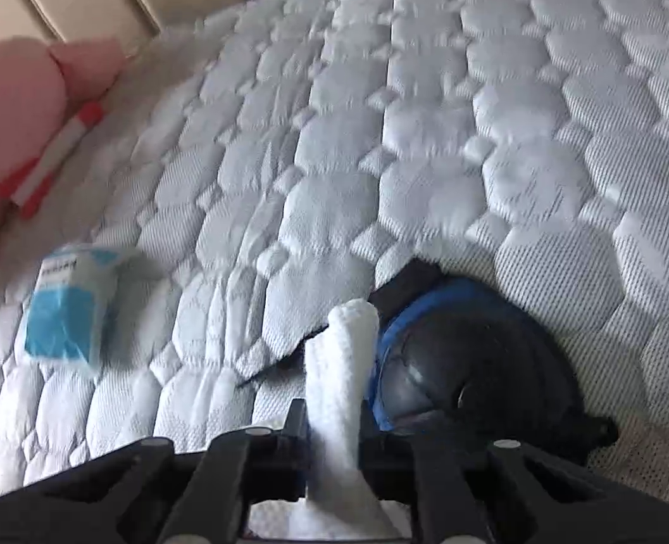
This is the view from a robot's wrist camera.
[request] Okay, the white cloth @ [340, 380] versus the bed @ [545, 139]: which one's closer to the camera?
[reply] the white cloth
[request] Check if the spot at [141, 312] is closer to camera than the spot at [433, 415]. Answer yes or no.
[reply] no
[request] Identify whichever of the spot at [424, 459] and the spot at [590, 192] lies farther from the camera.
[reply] the spot at [590, 192]
